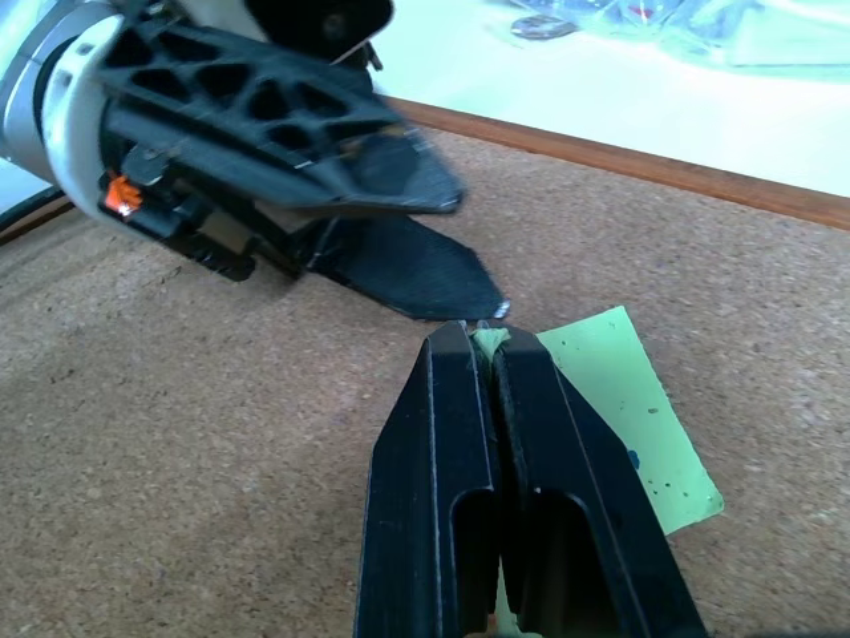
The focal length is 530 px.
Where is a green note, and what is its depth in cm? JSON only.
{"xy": [638, 425], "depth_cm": 13.6}
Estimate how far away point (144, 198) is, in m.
0.129
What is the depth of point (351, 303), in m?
0.183
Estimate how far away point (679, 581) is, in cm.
5.4
